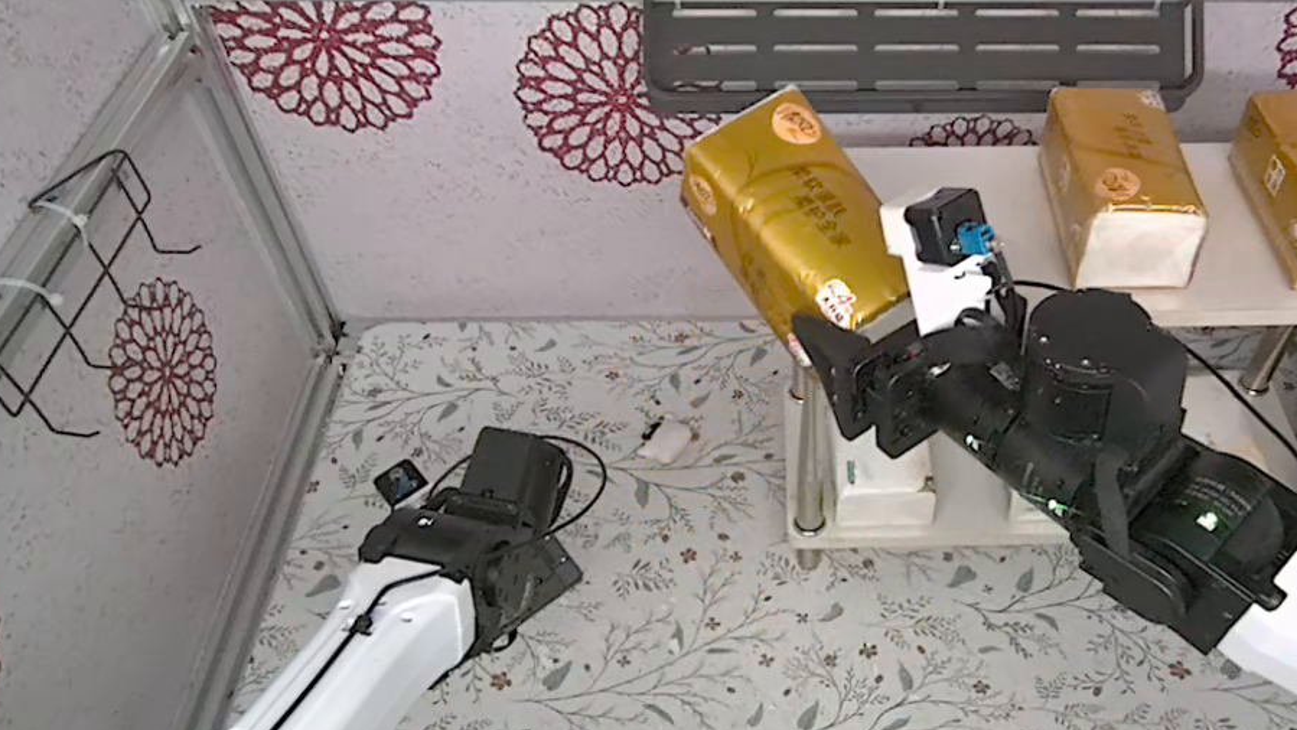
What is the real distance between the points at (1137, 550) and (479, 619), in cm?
36.1
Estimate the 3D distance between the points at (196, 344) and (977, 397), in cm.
81.7
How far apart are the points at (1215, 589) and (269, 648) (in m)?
0.848
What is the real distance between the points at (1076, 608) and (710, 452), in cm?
39.9
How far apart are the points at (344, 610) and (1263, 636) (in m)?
0.446
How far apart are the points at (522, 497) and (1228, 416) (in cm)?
66.3
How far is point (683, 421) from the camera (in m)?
1.146
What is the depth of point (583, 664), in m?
0.971
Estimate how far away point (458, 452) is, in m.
1.126
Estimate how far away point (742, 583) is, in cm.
102.6
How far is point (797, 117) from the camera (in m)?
0.639
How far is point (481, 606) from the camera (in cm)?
60.9
